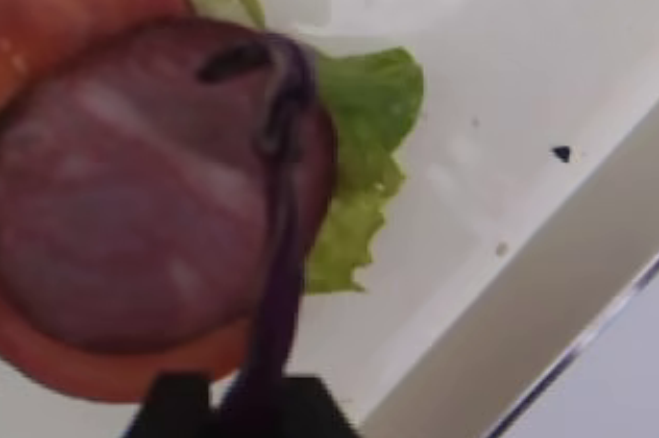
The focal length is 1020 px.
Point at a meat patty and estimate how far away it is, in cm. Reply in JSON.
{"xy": [130, 205], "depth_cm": 16.4}
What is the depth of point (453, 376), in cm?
22.2
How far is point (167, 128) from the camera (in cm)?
16.1
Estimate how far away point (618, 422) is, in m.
0.249
